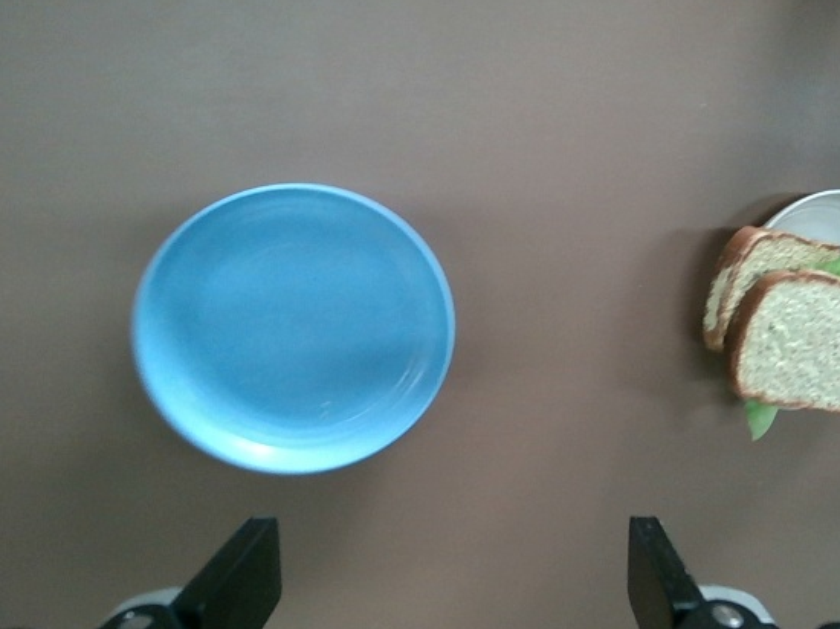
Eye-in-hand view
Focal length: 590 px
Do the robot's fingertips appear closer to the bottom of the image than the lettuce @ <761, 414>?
yes

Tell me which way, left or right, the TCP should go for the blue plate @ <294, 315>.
left

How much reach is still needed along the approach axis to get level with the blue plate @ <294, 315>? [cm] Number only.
24.2

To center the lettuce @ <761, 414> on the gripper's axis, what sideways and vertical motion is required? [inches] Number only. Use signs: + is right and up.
[+9.4, -2.4]

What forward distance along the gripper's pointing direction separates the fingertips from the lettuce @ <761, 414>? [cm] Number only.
33.6

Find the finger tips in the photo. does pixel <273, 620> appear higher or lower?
lower

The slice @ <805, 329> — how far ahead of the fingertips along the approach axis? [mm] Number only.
289

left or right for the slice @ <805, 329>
right

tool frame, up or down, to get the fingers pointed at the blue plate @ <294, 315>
up

